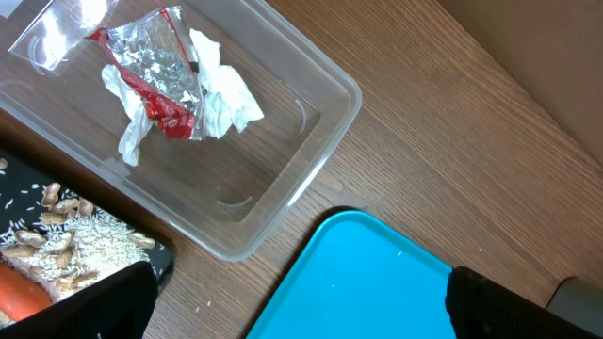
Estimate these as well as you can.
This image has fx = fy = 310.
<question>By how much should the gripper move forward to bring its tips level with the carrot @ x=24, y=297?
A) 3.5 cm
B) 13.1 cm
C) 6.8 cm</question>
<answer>B</answer>
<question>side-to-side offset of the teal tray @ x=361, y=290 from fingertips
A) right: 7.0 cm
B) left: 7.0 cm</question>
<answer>A</answer>
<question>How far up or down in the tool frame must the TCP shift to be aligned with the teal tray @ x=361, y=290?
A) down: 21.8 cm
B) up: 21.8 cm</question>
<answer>A</answer>
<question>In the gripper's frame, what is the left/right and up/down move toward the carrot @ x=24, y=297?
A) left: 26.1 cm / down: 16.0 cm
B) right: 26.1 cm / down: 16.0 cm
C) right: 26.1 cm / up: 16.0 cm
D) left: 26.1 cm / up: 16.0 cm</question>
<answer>A</answer>
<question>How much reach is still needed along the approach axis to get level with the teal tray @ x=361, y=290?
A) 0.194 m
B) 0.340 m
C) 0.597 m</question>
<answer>A</answer>
